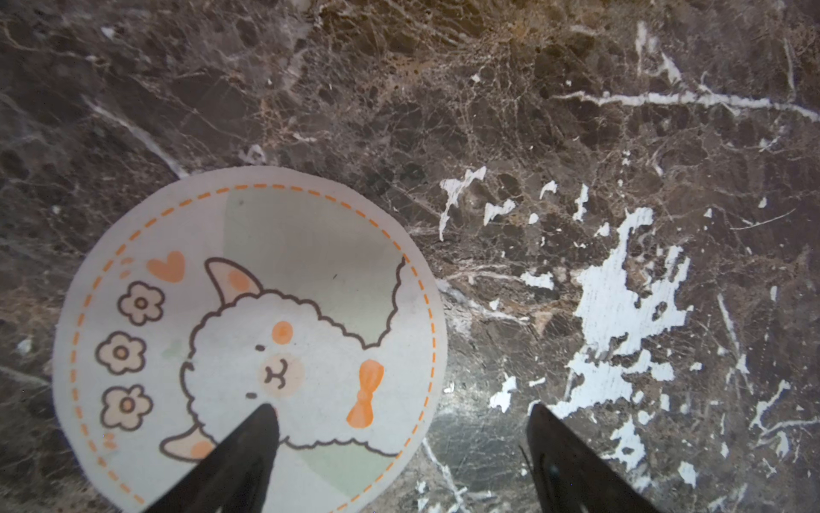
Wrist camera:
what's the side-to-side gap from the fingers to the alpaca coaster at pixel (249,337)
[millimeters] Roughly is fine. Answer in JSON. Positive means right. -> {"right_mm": -73}
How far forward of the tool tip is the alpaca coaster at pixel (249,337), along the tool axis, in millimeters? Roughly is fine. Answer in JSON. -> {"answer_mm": 43}
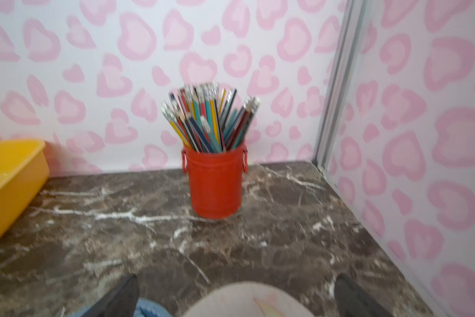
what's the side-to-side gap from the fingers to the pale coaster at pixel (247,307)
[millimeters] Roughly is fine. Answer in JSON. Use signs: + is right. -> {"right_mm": 14}
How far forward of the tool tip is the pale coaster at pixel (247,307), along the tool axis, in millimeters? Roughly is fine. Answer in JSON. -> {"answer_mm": 67}
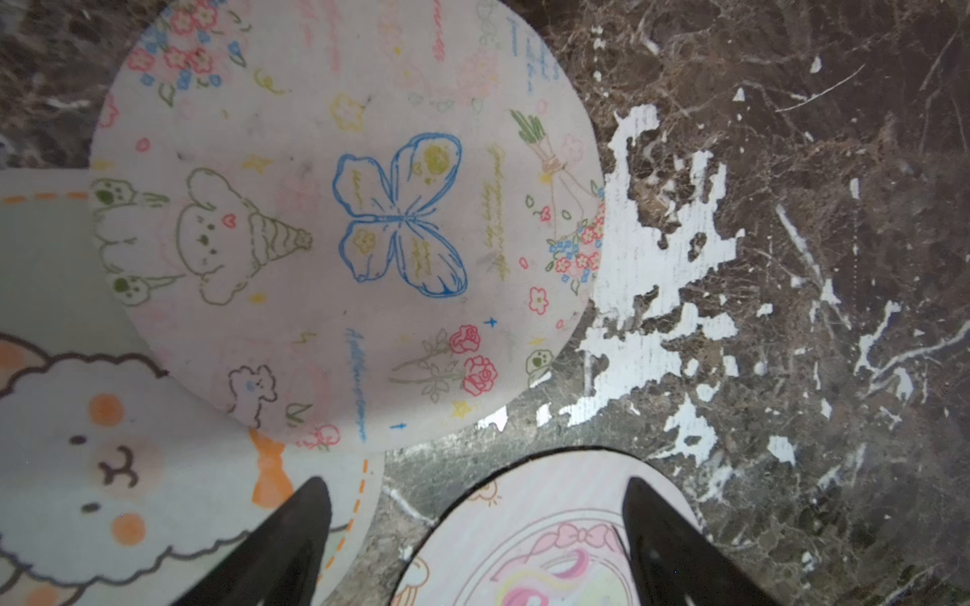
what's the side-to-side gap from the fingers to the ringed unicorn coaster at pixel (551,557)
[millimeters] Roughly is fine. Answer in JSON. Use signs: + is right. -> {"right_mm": 36}
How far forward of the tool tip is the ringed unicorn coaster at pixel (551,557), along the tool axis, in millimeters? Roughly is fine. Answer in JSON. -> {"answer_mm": 32}
